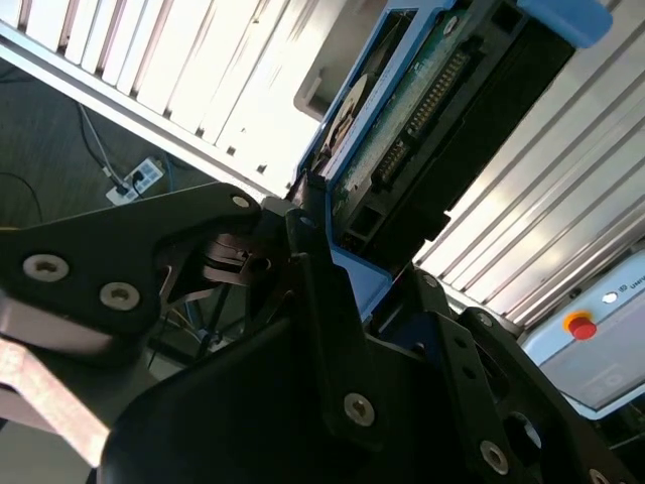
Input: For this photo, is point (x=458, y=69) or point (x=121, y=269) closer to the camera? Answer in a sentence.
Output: The closer one is point (x=121, y=269).
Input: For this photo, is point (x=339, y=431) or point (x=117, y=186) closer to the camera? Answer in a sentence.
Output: The closer one is point (x=339, y=431).
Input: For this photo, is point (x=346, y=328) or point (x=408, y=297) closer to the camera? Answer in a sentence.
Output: The closer one is point (x=346, y=328).
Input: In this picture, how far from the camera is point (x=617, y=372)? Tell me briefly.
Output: About 0.576 meters.
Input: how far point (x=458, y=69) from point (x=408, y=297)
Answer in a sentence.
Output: I'd say 0.069 meters.
